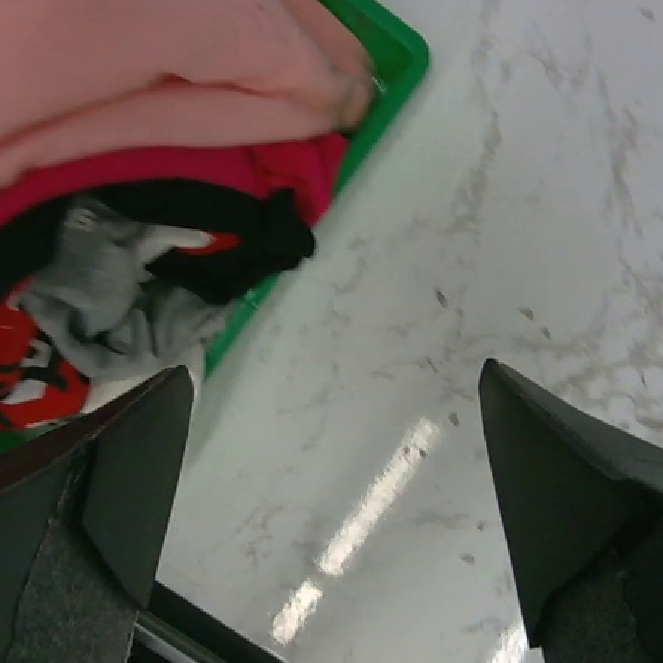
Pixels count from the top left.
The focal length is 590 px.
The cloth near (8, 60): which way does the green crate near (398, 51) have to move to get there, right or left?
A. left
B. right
A. left
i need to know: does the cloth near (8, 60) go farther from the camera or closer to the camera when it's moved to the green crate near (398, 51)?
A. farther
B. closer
A. farther
